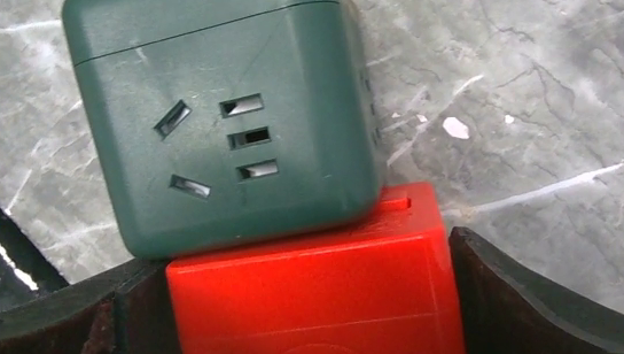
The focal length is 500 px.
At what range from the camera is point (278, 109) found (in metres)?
0.097

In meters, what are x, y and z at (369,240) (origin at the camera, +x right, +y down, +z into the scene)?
(0.012, 0.013, 0.098)

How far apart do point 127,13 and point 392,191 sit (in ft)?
0.236

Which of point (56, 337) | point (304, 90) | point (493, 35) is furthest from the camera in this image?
point (493, 35)

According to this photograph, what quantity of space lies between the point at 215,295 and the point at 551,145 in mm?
103

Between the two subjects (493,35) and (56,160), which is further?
(56,160)

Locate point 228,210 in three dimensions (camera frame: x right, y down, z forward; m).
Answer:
(-0.017, 0.007, 0.102)

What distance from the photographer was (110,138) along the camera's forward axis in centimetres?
10.4

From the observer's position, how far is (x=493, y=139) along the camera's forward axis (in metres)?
0.144

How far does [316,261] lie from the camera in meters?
0.099

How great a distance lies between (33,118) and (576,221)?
0.175 meters

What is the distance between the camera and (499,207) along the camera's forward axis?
5.77 inches

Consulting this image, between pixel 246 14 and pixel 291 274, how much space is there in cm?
5.1

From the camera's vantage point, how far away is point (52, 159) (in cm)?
17.1

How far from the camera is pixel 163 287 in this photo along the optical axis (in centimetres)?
11.0

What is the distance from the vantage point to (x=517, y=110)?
0.462 ft

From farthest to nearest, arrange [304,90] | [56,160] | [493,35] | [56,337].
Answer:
1. [56,160]
2. [493,35]
3. [304,90]
4. [56,337]

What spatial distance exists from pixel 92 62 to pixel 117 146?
0.057ft

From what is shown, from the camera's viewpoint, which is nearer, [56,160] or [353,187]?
[353,187]

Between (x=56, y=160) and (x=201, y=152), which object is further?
(x=56, y=160)

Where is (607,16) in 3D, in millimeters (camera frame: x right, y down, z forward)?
(83, -45, 132)

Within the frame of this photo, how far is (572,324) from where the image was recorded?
2.88 inches

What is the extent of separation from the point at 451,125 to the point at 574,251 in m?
0.053
